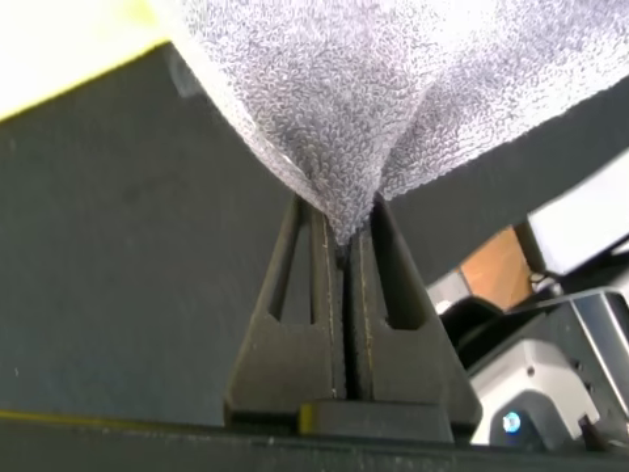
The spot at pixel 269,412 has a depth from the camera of 7.7 centimeters.
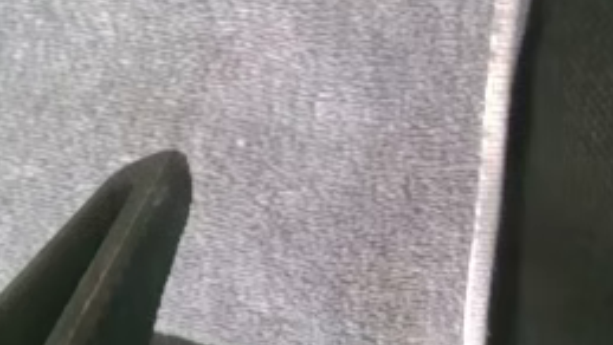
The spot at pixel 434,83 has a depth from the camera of 18.8 centimeters.
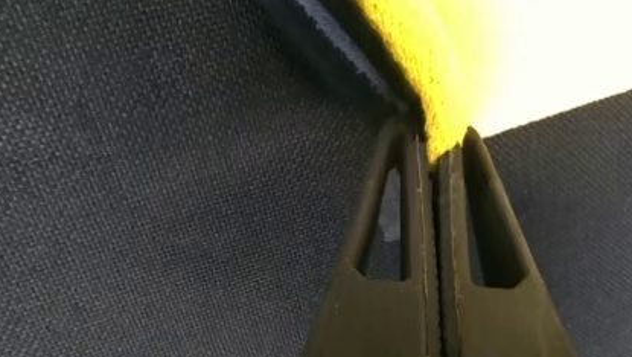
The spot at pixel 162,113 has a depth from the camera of 12.7 centimeters.
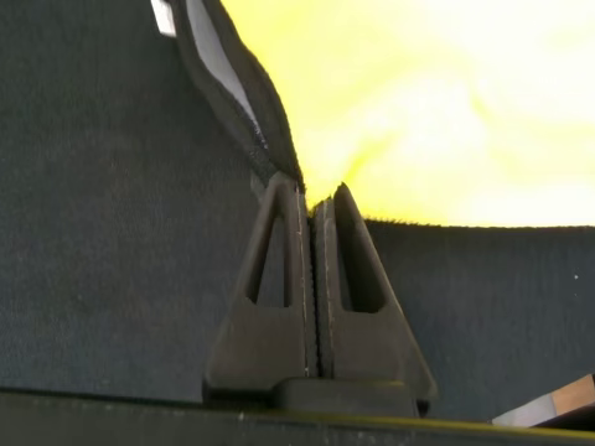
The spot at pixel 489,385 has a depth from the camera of 32.3 centimeters.
